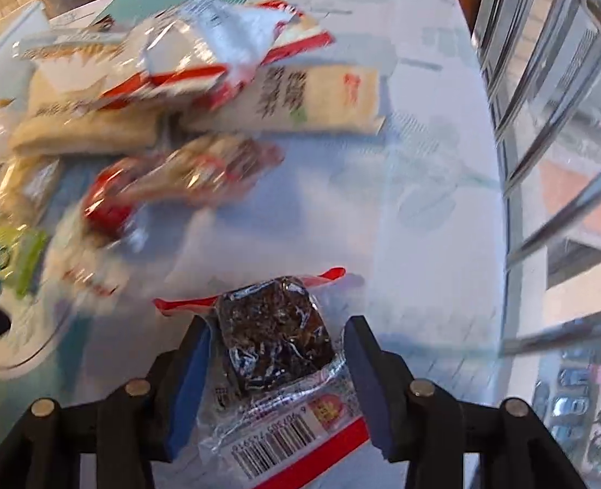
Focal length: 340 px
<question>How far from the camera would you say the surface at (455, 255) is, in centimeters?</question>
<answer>Around 15.0 cm.</answer>
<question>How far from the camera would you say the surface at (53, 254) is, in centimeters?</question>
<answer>Around 17.4 cm.</answer>
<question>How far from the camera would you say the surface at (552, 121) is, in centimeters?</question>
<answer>Around 28.1 cm.</answer>
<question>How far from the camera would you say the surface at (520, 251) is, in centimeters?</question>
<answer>Around 34.1 cm.</answer>
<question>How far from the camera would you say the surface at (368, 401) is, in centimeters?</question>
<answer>Around 8.5 cm.</answer>
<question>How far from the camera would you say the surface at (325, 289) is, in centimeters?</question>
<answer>Around 15.0 cm.</answer>
